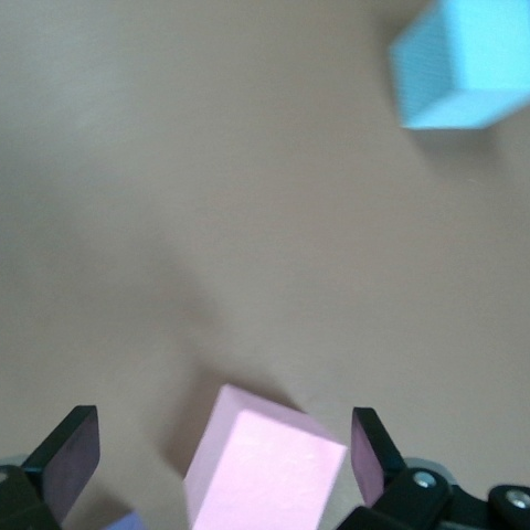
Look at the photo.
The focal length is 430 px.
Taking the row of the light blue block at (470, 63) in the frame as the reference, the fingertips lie below it.
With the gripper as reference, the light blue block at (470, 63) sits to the right.
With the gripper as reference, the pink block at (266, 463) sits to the right.
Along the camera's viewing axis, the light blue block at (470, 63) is 9.7 inches out.
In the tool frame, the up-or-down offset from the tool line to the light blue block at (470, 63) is 6.9 inches up.
